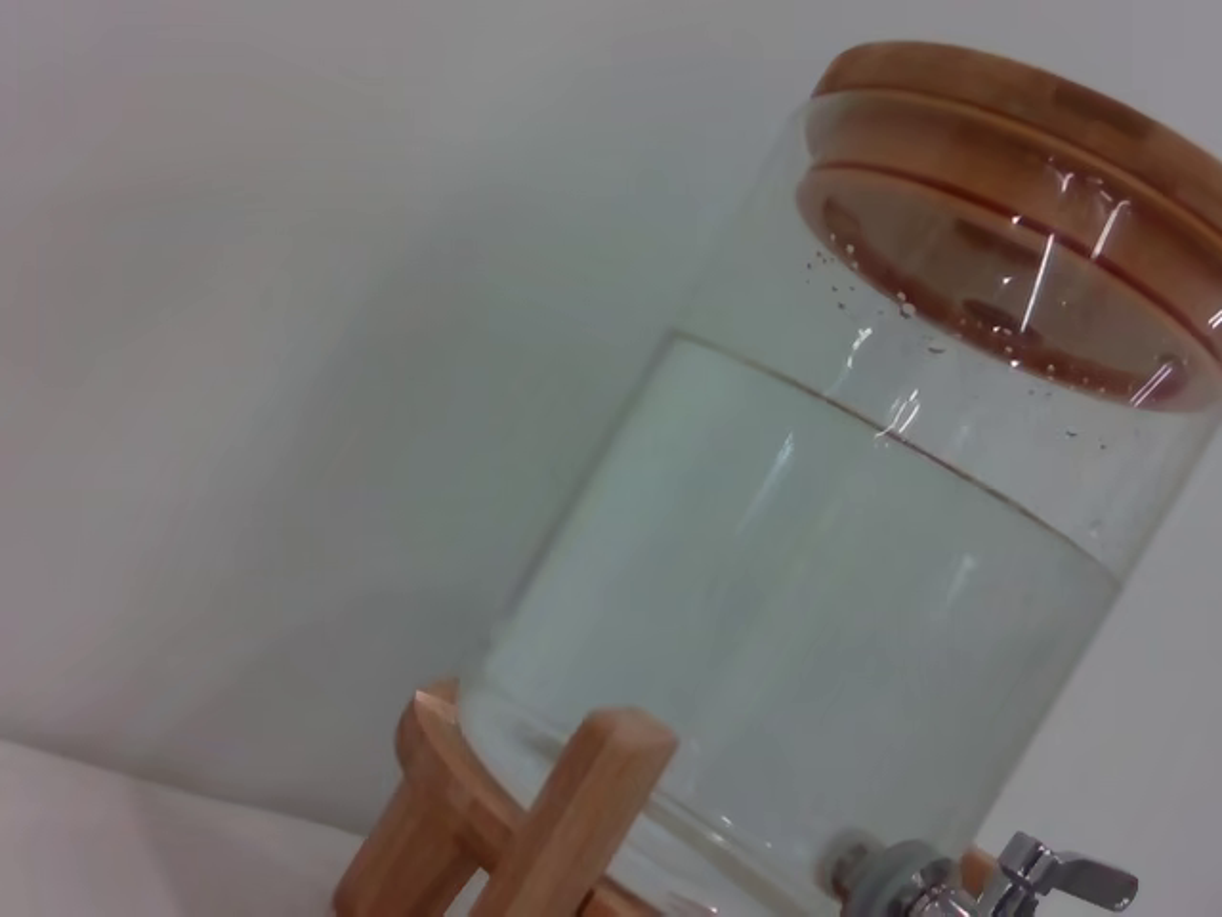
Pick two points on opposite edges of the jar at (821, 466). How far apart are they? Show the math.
Actual span ≈ 13.4 cm
Edge pixels: (652, 368), (1096, 626)
Span in pixels = √((1096 - 652)² + (626 - 368)²) = 514 px
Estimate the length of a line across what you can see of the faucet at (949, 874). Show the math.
Actual span ≈ 7.8 cm
Edge pixels: (821, 874), (1133, 874)
Span in pixels = 1133 - 821 = 312 px
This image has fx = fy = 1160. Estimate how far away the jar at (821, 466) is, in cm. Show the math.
Depth = focal length · actual span / span in pixels = 1160 · 13.4 / 514 = 30.2 cm
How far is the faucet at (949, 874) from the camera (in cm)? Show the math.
Depth = focal length · actual span / span in pixels = 1160 · 7.8 / 312 = 29.0 cm
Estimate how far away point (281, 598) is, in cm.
45.2
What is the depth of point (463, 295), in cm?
44.5
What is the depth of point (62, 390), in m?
0.400
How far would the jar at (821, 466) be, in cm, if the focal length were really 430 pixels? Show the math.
Depth = focal length · actual span / span in pixels = 430 · 13.4 / 514 = 11.2 cm
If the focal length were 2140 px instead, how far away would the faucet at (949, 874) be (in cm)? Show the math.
Depth = focal length · actual span / span in pixels = 2140 · 7.8 / 312 = 53.5 cm
